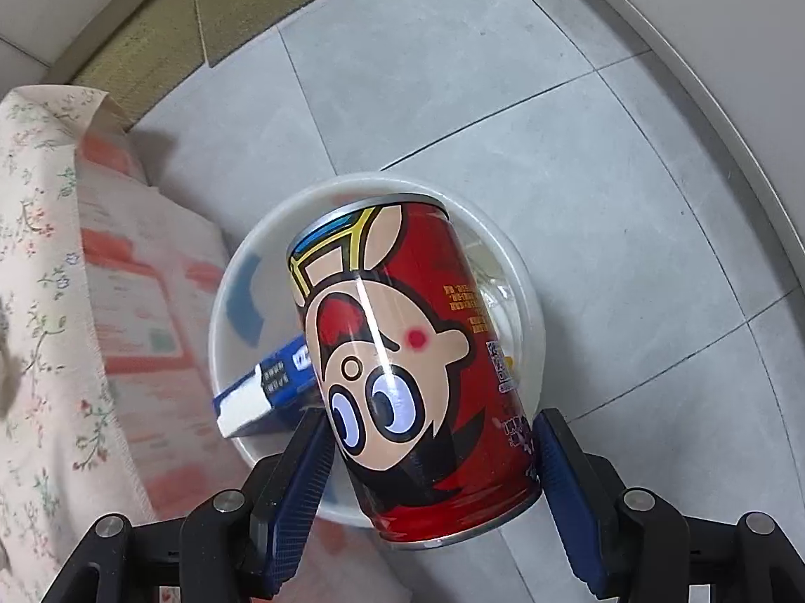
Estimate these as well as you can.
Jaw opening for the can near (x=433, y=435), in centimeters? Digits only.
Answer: 4.7
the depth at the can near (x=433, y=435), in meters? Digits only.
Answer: 0.094
